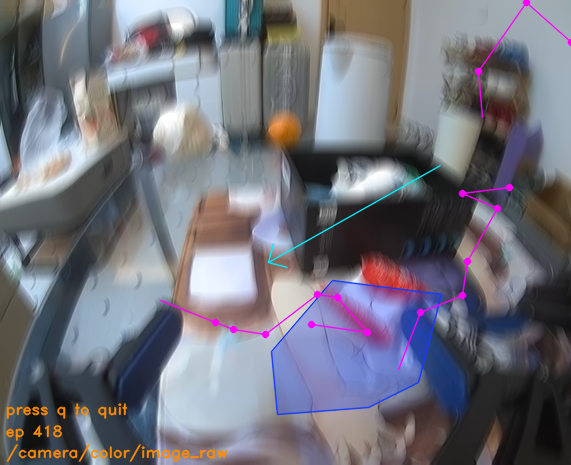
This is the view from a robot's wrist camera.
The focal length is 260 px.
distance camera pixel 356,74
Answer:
0.372m
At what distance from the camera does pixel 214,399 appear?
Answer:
0.132m
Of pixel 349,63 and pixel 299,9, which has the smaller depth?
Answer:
Pixel 349,63
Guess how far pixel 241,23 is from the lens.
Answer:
1.387m
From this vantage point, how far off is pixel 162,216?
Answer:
0.298m
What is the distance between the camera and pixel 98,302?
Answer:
0.188m
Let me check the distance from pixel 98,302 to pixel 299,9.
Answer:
2.506m
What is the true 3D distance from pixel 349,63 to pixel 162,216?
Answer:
0.375m
